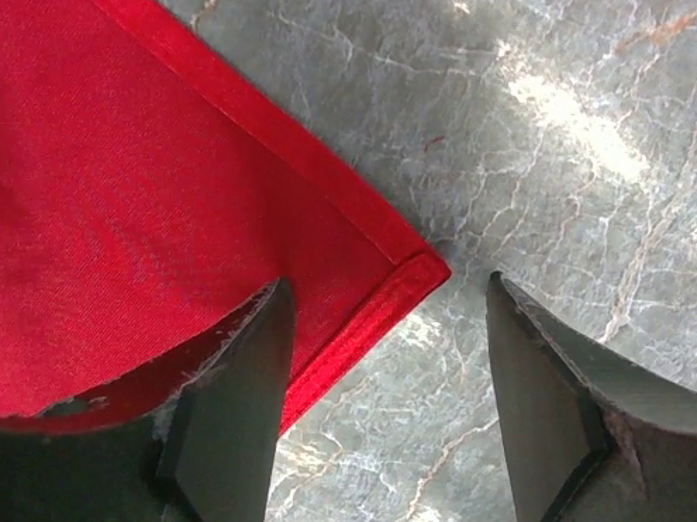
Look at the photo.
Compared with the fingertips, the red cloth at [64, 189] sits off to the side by 7.4 cm left.
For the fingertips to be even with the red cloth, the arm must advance 1.2 cm.
